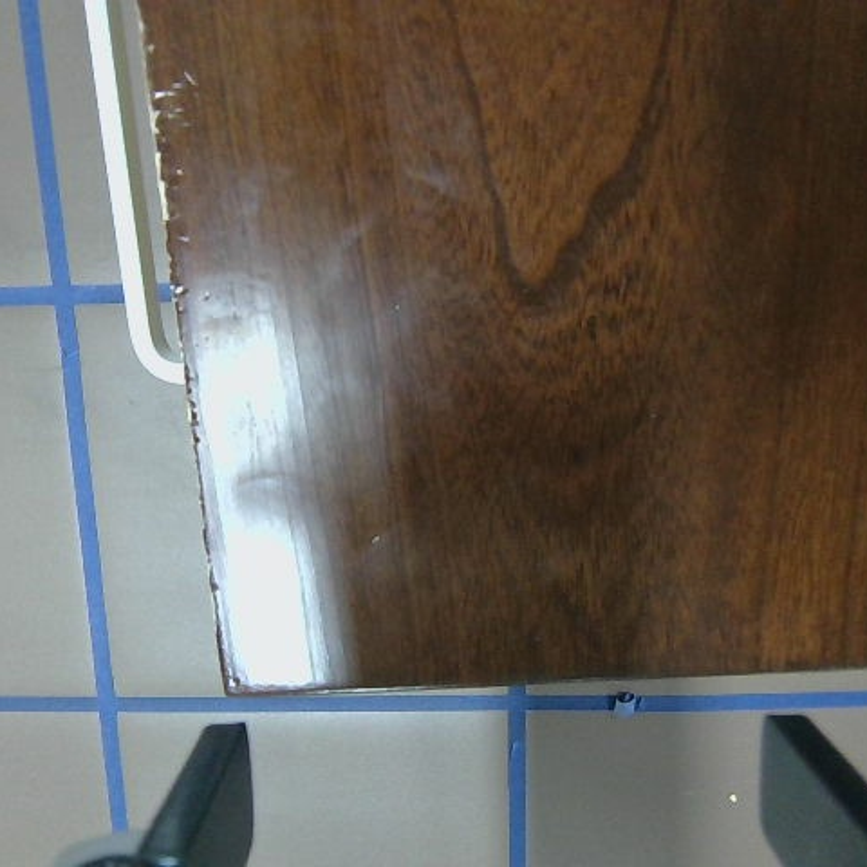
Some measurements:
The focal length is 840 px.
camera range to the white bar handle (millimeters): 292
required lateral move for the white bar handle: left
